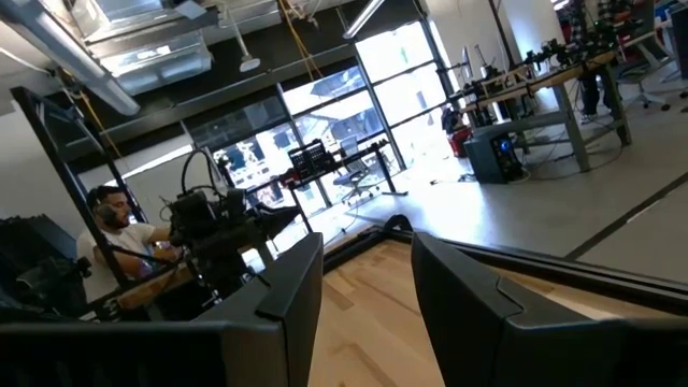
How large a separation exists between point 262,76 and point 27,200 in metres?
2.97

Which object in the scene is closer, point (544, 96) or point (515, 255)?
point (515, 255)

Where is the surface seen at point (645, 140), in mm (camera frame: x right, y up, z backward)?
(2754, 488, -3150)

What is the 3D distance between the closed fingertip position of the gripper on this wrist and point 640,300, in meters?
0.37

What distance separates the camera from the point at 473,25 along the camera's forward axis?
14.797ft

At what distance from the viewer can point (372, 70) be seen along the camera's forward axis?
5150 millimetres

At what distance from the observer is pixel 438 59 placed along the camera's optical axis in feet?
17.06

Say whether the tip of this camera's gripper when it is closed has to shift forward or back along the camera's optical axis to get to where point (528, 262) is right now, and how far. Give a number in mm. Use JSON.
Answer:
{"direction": "forward", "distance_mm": 356}

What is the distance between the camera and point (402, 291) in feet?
1.83

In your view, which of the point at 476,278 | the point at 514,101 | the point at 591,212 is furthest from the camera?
the point at 514,101

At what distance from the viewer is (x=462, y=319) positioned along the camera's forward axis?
7.5 cm

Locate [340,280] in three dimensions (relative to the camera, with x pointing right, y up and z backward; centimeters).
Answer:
(-0.4, -17.3, -70.9)

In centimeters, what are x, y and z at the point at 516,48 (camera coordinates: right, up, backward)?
(207.1, 172.6, -413.8)

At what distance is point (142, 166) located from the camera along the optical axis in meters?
4.51

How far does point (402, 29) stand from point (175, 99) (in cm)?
338.7

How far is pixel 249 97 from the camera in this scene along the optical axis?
483.9 centimetres

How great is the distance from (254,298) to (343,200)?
4837 mm

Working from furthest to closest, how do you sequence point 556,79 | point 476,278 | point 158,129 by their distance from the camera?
1. point 158,129
2. point 556,79
3. point 476,278

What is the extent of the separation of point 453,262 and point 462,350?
0.02m

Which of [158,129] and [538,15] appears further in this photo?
[158,129]

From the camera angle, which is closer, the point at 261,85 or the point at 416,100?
the point at 261,85

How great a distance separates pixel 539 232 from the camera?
2.39 metres

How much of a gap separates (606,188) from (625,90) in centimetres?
224.4

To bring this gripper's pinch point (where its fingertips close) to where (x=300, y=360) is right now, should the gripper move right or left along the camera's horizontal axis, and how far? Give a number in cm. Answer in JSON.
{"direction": "left", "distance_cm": 1.9}

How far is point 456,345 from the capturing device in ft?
0.26

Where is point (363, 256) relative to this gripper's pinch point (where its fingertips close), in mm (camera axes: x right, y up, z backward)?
(37, -120, -674)

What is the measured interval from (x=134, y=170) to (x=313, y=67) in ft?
9.04
